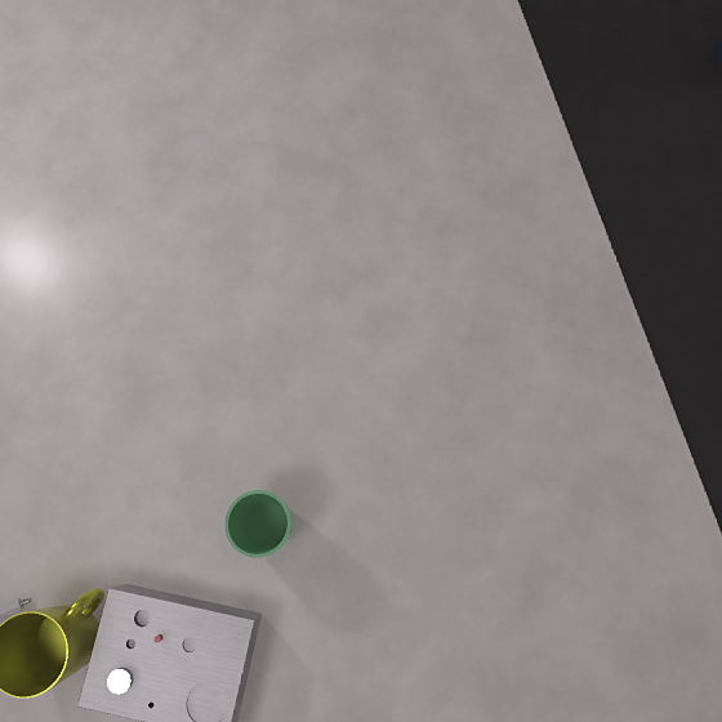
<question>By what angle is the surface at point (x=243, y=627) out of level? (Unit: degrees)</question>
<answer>0</answer>
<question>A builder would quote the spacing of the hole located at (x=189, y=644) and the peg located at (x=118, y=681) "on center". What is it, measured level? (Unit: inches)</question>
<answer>3</answer>
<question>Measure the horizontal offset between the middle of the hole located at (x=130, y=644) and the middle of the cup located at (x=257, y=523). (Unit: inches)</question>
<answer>7</answer>
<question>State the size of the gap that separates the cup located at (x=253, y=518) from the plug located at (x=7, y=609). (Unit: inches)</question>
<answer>9</answer>
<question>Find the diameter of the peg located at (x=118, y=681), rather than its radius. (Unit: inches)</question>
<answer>1</answer>
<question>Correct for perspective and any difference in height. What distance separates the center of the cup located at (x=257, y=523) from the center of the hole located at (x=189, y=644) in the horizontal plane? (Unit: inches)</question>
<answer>5</answer>
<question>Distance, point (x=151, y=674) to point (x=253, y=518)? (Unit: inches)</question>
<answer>7</answer>
